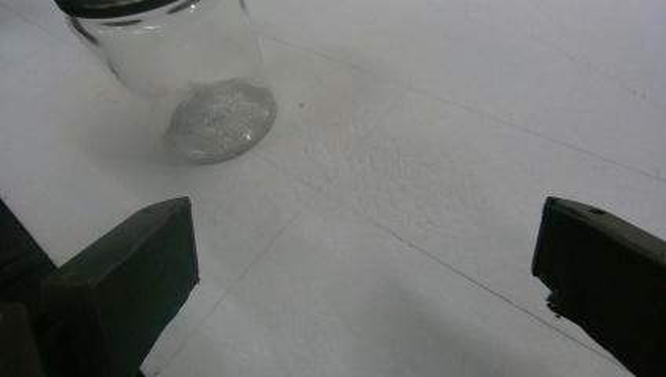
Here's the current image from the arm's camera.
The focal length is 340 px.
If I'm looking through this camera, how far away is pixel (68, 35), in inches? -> Roughly 12.2 inches.
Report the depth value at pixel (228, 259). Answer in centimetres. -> Maybe 16.2 centimetres.
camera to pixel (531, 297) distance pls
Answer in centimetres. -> I'd say 13.7 centimetres.
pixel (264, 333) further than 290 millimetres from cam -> No.
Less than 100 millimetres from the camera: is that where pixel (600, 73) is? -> No.
